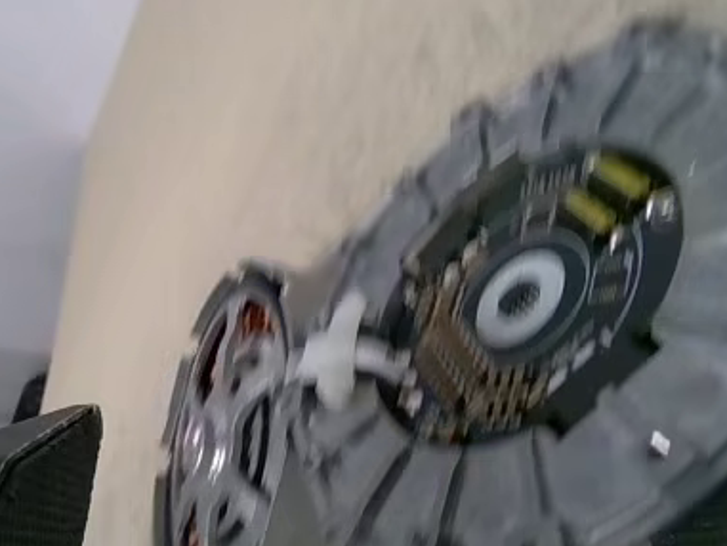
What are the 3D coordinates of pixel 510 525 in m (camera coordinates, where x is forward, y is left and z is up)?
(0.091, -0.018, -0.031)

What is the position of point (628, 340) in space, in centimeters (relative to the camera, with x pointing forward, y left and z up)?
(9.6, -3.2, -0.9)

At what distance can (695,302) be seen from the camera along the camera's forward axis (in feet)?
0.300

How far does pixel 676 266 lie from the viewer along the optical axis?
9.6cm

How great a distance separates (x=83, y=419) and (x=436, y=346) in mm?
55

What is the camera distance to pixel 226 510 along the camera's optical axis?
0.156m

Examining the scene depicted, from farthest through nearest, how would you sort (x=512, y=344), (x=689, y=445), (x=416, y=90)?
(x=416, y=90), (x=512, y=344), (x=689, y=445)

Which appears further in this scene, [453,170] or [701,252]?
[453,170]

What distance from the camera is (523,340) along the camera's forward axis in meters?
0.109

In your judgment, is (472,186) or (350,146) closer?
(472,186)

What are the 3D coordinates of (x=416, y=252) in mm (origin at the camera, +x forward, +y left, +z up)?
(131, -9, 3)

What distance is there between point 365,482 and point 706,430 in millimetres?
51

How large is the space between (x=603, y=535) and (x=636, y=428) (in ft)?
0.040

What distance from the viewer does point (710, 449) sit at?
0.080 m

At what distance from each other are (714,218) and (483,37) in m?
0.100

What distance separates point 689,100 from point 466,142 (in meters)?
0.039

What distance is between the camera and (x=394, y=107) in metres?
0.209

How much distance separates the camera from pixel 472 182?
0.420 feet

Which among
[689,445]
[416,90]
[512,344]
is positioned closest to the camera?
[689,445]

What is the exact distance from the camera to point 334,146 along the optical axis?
0.233 m

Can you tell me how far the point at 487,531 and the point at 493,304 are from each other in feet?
0.119

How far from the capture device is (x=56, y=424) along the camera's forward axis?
88 millimetres

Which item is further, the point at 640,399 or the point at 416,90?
the point at 416,90
